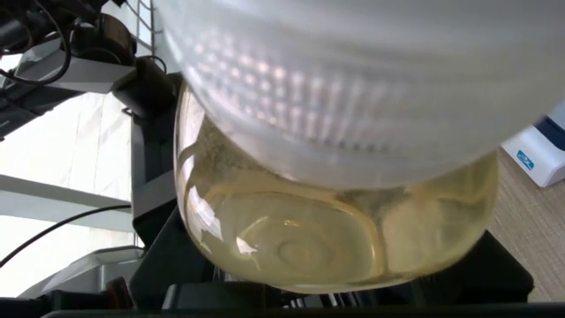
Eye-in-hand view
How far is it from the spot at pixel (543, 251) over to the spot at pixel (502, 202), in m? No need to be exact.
0.05 m
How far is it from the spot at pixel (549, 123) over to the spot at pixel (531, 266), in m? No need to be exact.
0.12 m
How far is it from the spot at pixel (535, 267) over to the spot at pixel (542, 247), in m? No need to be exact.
0.02 m
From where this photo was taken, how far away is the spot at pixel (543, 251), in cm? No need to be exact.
25 cm
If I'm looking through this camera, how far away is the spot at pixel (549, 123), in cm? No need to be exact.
24 cm
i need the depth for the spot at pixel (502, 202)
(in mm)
279 mm
